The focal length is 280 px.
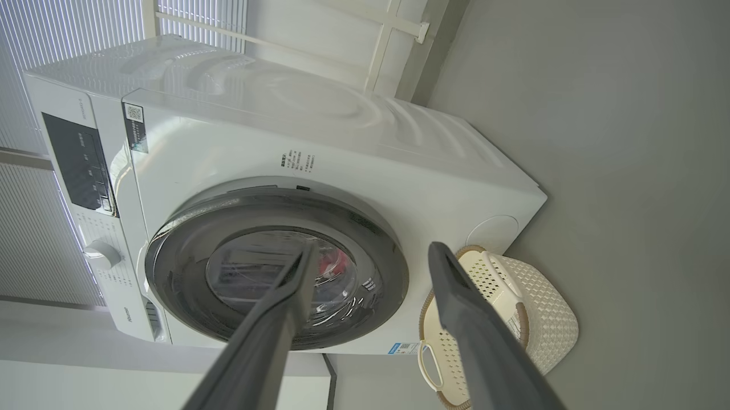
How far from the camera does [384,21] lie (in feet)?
3.396

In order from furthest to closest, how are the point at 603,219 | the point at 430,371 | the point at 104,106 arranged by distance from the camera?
the point at 430,371 → the point at 603,219 → the point at 104,106

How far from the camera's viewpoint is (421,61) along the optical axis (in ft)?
3.532

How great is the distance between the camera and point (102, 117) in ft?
1.185

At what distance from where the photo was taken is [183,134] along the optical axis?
14.90 inches

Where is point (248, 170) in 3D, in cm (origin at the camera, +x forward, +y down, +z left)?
(42.0, -4.9, 17.1)

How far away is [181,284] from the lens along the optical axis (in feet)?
1.674

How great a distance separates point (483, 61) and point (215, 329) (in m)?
1.006

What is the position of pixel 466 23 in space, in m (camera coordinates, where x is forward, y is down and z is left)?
(0.975, -0.640, -0.368)

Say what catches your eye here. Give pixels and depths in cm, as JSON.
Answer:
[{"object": "round dial", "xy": [102, 254], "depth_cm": 48.3}, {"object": "dark control panel", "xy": [77, 163], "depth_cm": 39.8}]

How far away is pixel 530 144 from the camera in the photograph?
602mm

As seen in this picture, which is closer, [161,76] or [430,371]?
[161,76]

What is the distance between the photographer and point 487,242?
54.7 centimetres

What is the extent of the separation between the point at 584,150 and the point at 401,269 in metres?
0.378

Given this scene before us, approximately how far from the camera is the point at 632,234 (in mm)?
376

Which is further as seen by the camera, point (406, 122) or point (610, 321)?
point (406, 122)

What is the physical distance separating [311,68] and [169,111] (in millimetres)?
877

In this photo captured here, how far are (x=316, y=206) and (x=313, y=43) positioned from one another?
93.1cm
